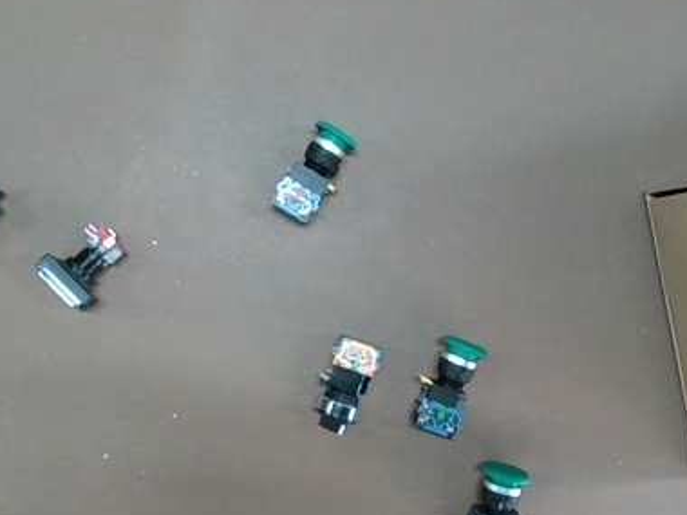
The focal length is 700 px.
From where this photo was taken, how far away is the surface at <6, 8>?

56.7 cm

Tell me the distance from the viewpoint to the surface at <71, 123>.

56.9 cm

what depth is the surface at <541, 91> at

60.6 cm

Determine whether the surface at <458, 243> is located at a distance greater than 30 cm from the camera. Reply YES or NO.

YES

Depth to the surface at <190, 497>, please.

56.7 cm

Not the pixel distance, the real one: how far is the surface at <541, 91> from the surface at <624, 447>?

30.7 cm

